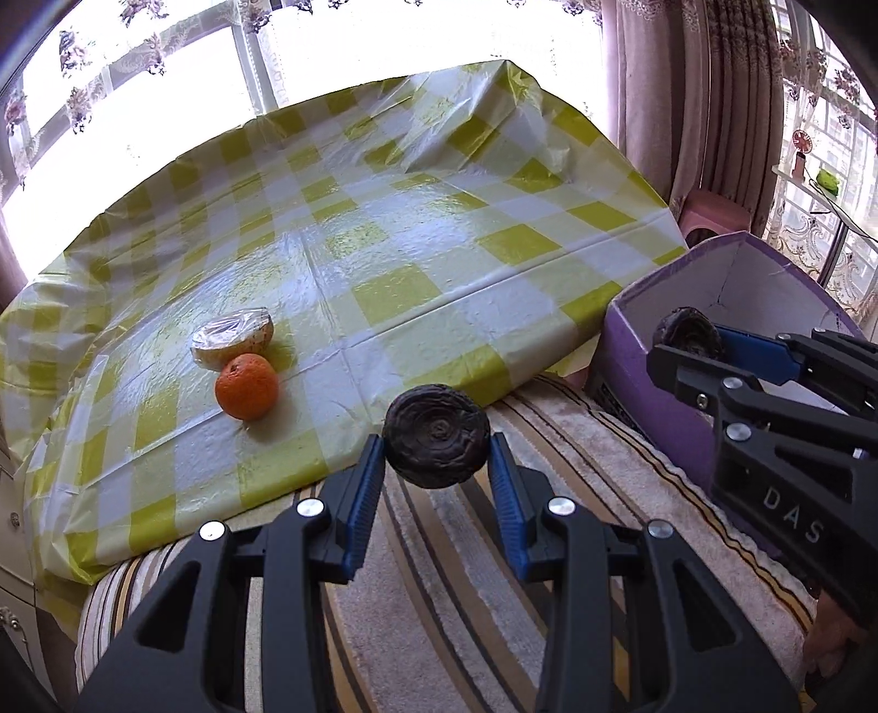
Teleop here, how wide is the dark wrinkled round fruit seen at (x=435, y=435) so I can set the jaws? Around 3.8 cm, I'd say.
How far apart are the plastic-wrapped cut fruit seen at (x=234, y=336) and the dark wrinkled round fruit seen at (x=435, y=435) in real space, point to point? approx 15.9 cm
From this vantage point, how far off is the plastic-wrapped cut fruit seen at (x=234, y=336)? About 19.3 cm.
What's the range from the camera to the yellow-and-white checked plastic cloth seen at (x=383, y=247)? 29.9 cm.
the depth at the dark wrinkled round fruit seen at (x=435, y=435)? Roughly 11.7 cm.
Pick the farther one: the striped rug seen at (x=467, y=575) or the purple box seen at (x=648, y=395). The purple box lies farther out.
